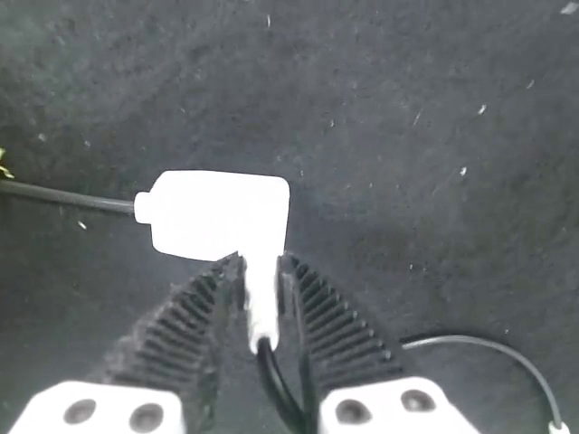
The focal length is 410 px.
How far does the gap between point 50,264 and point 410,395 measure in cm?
15.6

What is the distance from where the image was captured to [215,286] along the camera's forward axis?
0.366ft

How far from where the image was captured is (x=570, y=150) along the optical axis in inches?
6.03

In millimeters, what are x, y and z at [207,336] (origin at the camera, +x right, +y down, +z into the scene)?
(-17, 29, 93)

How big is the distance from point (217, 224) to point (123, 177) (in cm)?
4.4

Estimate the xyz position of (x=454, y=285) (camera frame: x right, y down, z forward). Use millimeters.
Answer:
(73, 32, 177)

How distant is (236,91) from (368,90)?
0.152 feet

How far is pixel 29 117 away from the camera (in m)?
0.149

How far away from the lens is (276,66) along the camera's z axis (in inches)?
5.56

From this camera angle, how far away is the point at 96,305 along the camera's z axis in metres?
0.183

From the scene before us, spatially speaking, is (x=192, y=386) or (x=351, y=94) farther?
(x=351, y=94)

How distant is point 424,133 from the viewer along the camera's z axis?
0.494 feet

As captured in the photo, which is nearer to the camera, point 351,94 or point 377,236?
point 351,94

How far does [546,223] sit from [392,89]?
8.5cm

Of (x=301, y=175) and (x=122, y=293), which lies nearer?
(x=301, y=175)

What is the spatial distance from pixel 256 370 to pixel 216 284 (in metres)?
0.102

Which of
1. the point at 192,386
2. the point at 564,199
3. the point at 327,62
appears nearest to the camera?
the point at 192,386

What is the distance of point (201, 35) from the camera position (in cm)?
13.7

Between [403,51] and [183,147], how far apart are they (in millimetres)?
85

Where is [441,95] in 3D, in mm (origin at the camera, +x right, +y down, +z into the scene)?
(55, -41, 145)

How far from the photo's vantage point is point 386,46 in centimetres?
13.9

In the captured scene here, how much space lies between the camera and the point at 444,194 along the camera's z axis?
16.0cm

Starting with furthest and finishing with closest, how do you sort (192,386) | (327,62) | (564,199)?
(564,199)
(327,62)
(192,386)
